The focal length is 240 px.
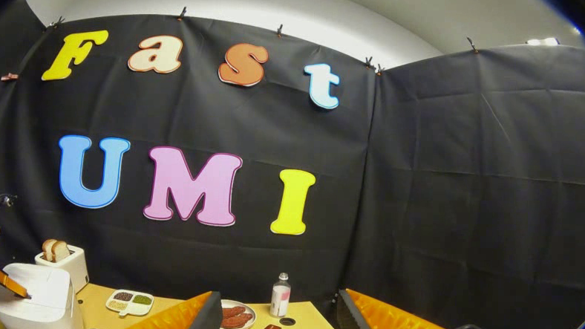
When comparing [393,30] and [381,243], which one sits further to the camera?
[393,30]

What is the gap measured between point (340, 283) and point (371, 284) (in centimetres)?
18.6

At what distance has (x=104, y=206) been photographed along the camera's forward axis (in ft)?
2.258

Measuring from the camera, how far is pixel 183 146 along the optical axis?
84.3 cm

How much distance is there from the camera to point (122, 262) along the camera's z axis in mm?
687

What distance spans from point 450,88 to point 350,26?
991 mm

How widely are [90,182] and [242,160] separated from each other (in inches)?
25.06

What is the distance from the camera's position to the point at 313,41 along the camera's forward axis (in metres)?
1.257

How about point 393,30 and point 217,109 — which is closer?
point 217,109

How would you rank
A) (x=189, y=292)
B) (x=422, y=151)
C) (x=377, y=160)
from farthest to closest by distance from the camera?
(x=377, y=160), (x=422, y=151), (x=189, y=292)

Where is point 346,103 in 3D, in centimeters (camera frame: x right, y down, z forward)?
(28.1, -36.3, 118.6)

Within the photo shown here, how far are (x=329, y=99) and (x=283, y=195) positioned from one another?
0.585 meters

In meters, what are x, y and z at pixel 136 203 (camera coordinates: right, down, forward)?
(-0.585, 0.151, 0.747)

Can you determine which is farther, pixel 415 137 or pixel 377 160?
pixel 377 160

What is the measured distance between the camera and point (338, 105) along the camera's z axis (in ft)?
3.819

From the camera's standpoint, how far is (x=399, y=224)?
3.078 feet

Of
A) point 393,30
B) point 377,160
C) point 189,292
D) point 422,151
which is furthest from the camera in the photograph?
point 393,30

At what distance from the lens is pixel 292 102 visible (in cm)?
105.7

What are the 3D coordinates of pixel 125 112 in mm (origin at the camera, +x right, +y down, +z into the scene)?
(-648, -254, 752)

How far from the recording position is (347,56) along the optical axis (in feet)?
4.136

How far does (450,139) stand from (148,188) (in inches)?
48.85

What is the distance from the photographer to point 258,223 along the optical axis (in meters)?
0.924

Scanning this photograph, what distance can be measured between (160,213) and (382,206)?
0.955 m
